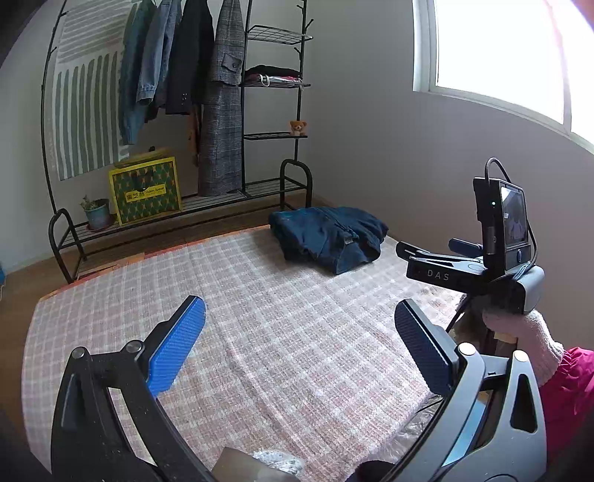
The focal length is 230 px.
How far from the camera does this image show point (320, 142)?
1621 millimetres

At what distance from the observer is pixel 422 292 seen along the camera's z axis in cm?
50.6

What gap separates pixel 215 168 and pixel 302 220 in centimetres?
51.2

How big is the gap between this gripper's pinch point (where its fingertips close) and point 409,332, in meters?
0.067

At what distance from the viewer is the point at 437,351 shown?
0.063 meters

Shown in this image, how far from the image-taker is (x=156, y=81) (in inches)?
21.15

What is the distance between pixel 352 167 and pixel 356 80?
0.593m

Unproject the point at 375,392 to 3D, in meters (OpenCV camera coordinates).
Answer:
(0.124, 0.247, 0.281)

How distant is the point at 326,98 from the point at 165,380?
1.747 m

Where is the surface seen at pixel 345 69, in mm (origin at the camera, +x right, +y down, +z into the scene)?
(323, -1102, 1203)

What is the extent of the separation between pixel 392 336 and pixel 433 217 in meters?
0.869

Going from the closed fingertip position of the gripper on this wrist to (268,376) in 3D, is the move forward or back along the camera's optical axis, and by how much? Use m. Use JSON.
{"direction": "forward", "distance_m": 0.182}

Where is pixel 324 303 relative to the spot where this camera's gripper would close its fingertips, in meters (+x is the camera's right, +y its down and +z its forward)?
(0.058, 0.109, 0.337)

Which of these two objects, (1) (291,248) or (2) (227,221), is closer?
(1) (291,248)

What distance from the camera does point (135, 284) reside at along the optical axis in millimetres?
466

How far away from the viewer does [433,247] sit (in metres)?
1.052

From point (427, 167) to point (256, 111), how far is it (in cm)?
108.5

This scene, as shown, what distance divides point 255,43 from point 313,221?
4.694 ft

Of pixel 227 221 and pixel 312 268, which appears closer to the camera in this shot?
pixel 312 268

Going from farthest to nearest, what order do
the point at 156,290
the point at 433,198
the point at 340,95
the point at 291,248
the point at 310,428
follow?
the point at 340,95 > the point at 433,198 > the point at 291,248 > the point at 156,290 > the point at 310,428

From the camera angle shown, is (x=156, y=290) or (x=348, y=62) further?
(x=348, y=62)

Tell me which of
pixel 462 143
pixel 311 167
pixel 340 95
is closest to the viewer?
pixel 462 143

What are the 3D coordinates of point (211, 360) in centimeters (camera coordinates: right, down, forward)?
(-14.5, 21.3, 32.6)

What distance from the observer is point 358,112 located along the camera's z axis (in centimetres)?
125.1

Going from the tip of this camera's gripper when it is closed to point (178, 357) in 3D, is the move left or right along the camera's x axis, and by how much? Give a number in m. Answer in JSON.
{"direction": "left", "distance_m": 0.048}

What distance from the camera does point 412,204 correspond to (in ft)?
3.674

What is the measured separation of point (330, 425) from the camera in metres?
0.237
